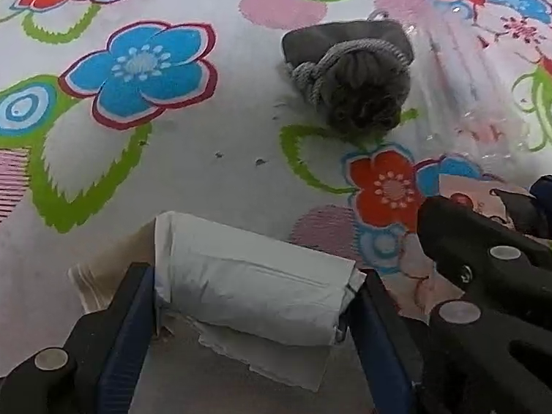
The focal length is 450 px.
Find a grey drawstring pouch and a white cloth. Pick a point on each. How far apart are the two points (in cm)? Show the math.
Grey drawstring pouch: at (348, 68), depth ≈ 16.4 cm
White cloth: at (267, 303), depth ≈ 10.2 cm
Difference in the image plane ≈ 7.5 cm
Depth difference = 16.4 - 10.2 = 6.2 cm
Total distance = sqrt(difference in the image plane^2 + depth difference^2) = sqrt(7.5^2 + 6.2^2) = 9.7 cm
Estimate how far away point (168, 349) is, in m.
0.13
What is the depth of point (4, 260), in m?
0.15
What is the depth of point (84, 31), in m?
0.26
